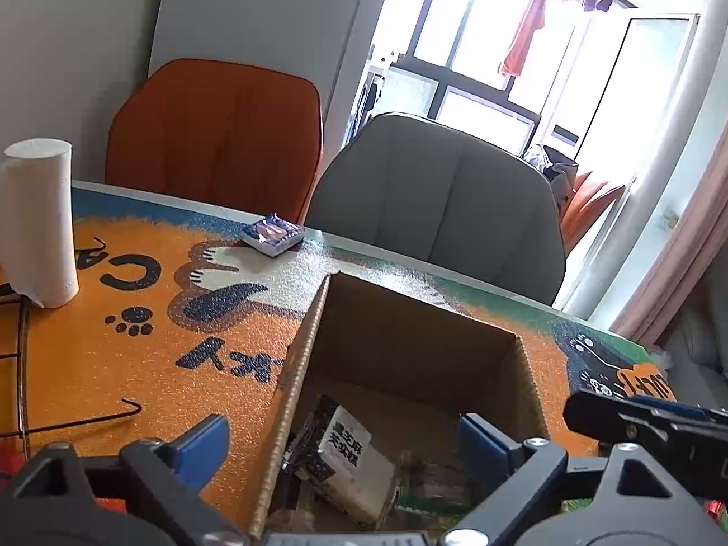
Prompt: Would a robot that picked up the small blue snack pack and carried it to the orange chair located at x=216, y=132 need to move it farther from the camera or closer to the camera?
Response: farther

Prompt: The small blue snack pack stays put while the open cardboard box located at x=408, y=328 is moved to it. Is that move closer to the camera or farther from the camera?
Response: farther

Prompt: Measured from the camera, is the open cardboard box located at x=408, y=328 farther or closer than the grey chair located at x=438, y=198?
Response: closer

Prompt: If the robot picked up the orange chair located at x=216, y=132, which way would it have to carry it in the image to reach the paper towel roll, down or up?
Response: down

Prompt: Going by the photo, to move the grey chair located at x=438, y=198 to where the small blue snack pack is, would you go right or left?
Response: left

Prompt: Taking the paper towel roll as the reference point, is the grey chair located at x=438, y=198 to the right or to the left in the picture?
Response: right

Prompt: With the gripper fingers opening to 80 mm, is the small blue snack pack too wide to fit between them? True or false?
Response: false

